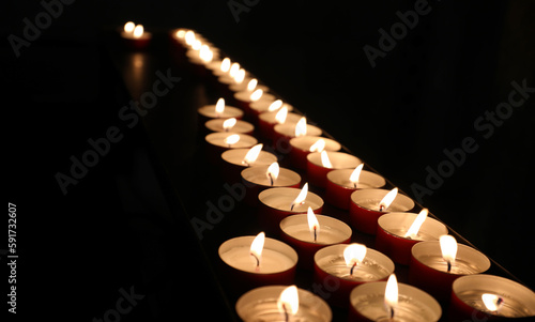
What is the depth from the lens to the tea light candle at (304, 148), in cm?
80.1
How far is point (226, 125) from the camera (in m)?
0.853
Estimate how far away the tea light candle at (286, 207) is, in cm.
69.8
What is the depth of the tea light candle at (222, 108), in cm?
89.0
